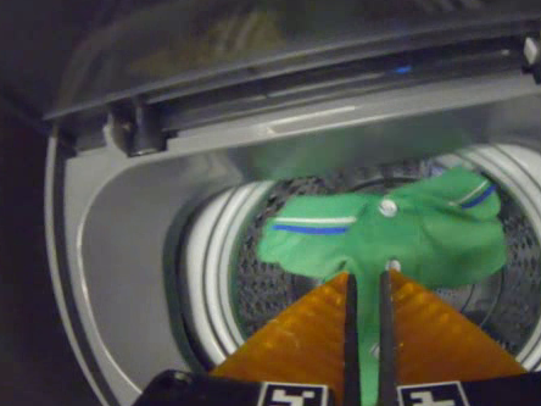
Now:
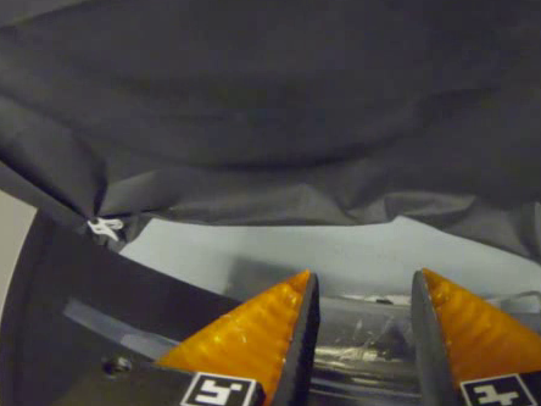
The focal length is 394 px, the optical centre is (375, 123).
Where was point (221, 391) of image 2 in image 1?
on the gripper
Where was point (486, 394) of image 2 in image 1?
on the gripper
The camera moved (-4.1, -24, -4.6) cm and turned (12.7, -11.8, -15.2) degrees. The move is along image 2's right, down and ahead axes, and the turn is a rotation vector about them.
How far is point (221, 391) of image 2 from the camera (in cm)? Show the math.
Match in image 1: it moves with the camera, so can't triangulate
Depth by eye ≈ 6.0 cm
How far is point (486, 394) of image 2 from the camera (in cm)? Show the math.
Match in image 1: it moves with the camera, so can't triangulate
Depth by eye ≈ 6.3 cm
